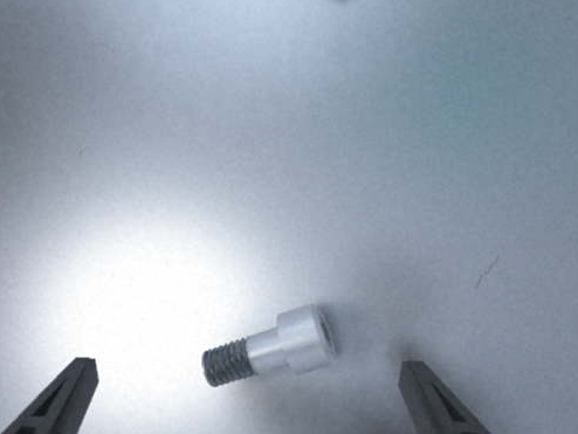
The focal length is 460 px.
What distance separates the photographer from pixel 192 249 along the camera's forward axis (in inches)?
8.29

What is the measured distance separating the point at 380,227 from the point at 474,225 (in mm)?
36

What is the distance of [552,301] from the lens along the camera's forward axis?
0.591ft

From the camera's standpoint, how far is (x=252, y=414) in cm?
19.4

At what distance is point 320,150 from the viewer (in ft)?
0.677

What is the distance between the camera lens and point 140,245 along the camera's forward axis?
8.51 inches

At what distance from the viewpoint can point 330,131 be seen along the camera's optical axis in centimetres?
20.7

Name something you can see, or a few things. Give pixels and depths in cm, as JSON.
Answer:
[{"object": "bolt", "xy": [274, 349], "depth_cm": 17.6}]

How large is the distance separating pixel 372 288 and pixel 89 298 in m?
0.135

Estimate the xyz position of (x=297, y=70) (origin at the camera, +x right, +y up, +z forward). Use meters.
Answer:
(0.004, 0.068, 0.215)

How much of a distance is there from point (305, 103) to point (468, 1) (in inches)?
3.15

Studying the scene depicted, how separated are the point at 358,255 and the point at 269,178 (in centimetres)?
5.3

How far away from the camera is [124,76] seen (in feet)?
0.765

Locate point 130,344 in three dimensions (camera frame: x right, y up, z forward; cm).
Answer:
(-7.5, -6.0, 20.9)

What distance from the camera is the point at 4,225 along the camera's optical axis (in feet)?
0.766
